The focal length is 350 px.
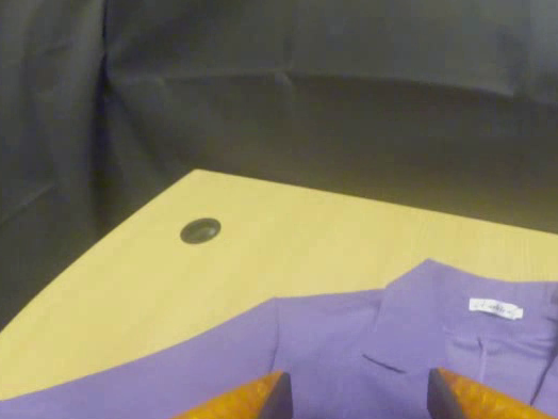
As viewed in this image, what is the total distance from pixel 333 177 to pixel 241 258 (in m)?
0.196

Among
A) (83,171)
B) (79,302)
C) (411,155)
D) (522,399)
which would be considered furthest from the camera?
(83,171)

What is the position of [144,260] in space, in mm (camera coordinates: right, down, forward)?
(-168, 67, 394)

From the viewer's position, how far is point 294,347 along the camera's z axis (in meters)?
0.253

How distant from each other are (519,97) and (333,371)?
1.158 ft

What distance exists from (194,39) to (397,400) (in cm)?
58.6

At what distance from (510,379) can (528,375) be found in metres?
0.016

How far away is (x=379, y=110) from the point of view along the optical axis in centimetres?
39.3

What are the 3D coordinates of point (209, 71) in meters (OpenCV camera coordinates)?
(-0.121, -0.242, 0.496)

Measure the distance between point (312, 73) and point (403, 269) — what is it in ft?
0.978

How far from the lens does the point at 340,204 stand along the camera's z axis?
0.445m

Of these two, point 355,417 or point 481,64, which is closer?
point 355,417

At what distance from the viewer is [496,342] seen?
0.687 ft

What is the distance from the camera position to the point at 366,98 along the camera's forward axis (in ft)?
1.295

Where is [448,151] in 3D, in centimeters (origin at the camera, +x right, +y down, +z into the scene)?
(19.8, -8.0, 36.5)

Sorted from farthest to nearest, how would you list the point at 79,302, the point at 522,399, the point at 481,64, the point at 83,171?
the point at 83,171 > the point at 79,302 > the point at 481,64 > the point at 522,399

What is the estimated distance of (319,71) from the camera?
40.7 cm

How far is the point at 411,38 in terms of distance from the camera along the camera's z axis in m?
0.321

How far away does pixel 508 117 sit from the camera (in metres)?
0.298

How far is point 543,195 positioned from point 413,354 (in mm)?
273

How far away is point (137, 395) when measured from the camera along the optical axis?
0.216 metres

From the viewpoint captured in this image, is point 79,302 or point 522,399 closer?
point 522,399

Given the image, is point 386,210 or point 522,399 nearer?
point 522,399
